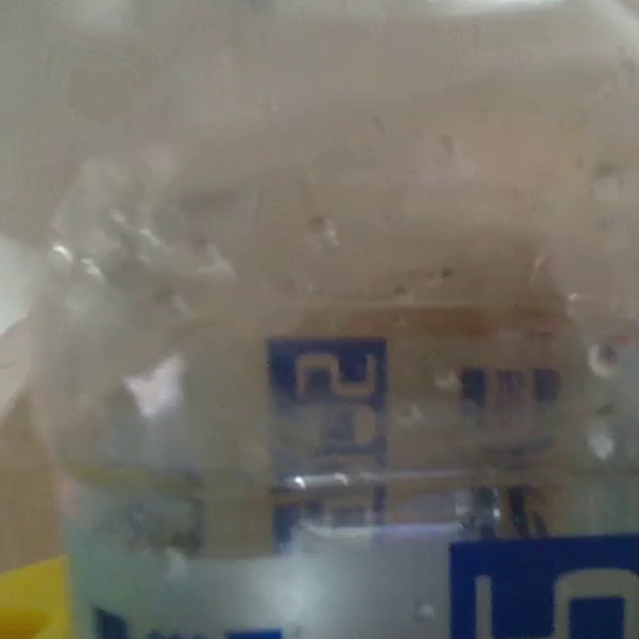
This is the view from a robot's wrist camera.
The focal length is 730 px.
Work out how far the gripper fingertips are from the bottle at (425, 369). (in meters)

0.046 m

